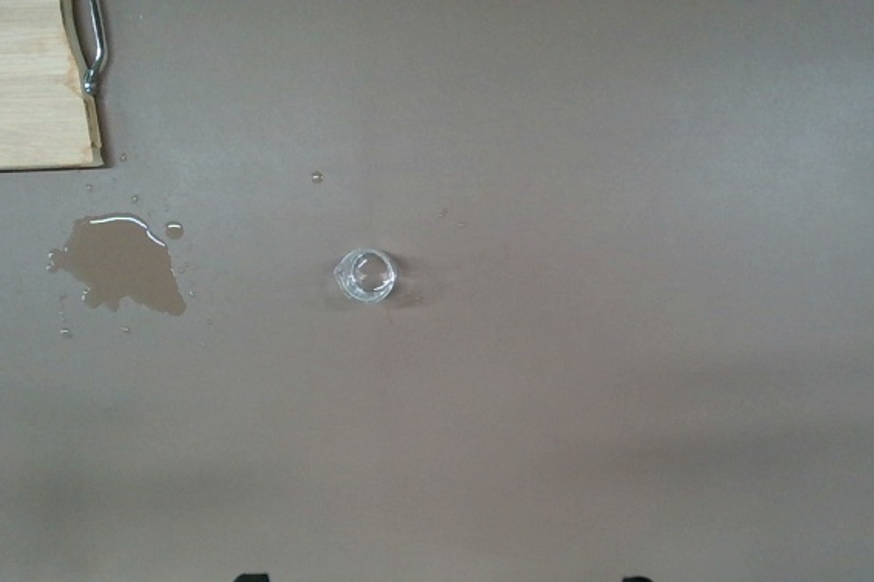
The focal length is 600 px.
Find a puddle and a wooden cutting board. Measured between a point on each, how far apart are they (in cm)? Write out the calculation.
Puddle: at (113, 253), depth: about 56.9 cm
Wooden cutting board: at (45, 124), depth: about 52.5 cm
Gap in the image plane: about 11.1 cm
Depth gap = 56.9 - 52.5 = 4.4 cm
Straight-line distance = sqrt(gap in the image plane^2 + depth gap^2) = sqrt(11.1^2 + 4.4^2) = 11.9 cm
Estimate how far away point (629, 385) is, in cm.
60.9
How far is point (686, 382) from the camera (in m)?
0.61
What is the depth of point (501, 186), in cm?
56.2
